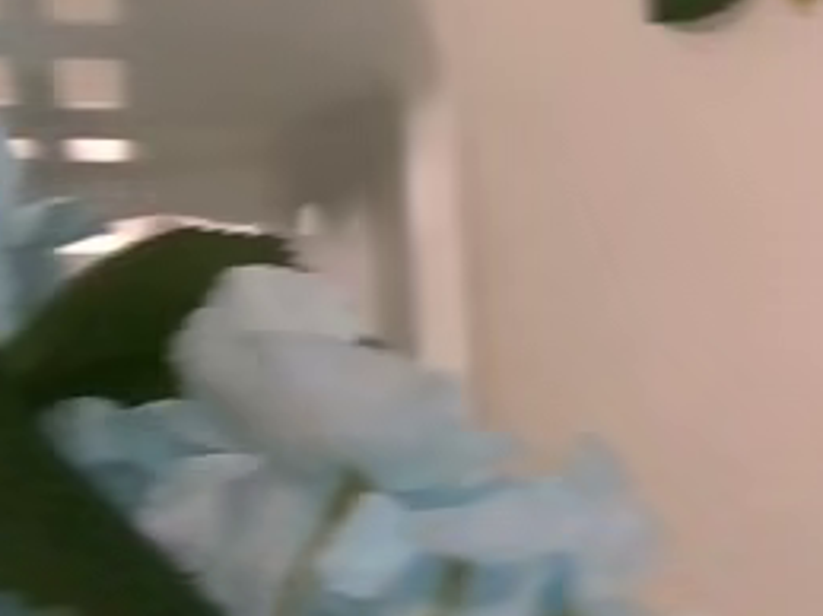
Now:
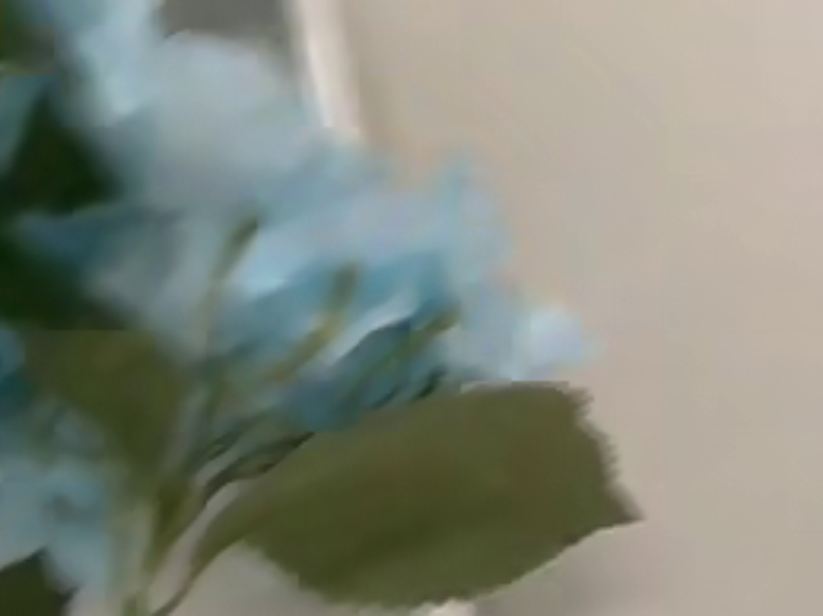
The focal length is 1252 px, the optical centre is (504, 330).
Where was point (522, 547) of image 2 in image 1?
out of view
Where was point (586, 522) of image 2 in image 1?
out of view
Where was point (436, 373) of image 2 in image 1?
out of view
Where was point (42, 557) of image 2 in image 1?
out of view
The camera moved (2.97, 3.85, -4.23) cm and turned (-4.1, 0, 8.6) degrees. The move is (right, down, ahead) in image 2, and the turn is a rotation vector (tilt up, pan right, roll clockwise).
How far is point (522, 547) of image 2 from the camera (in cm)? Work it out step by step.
In image 1: out of view, so can't triangulate
Depth by eye ~ 32.0 cm
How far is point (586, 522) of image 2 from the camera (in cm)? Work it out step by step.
In image 1: out of view, so can't triangulate
Depth by eye ~ 32.1 cm
